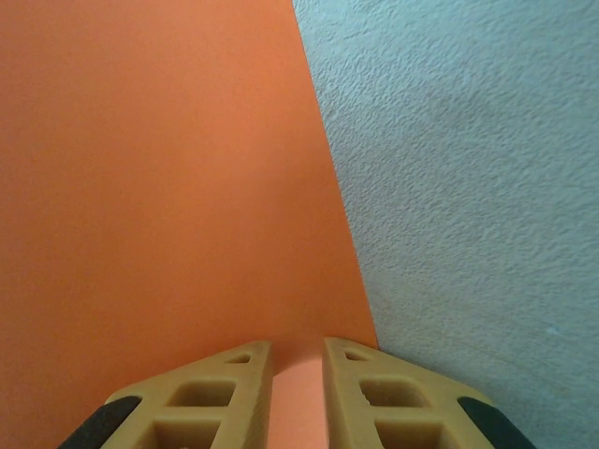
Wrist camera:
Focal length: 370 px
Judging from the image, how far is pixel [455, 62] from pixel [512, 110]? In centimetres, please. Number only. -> 1.1
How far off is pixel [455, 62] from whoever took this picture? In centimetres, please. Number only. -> 5.3
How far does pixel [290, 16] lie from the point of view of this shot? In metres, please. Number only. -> 0.065
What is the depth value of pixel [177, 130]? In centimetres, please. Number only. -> 8.3
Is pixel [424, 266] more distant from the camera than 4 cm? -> Yes
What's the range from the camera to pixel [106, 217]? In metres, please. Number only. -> 0.094
